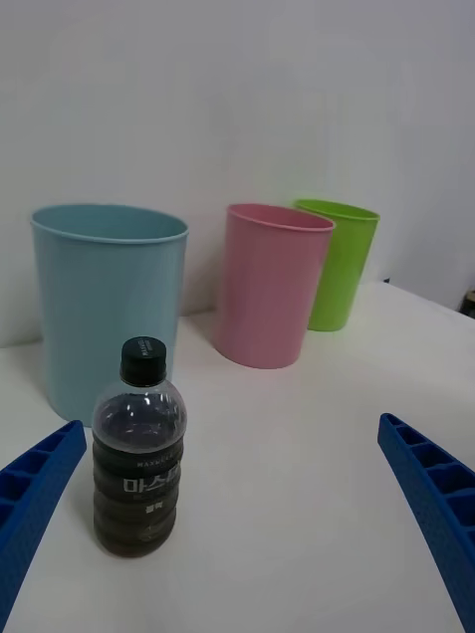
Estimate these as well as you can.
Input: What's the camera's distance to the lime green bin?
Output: 27.0 inches.
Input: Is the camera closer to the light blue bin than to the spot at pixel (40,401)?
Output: Yes.
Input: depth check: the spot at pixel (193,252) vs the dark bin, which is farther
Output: No dark bin in view, so I can't say.
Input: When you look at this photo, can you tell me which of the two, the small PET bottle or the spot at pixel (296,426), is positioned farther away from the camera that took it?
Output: The spot at pixel (296,426).
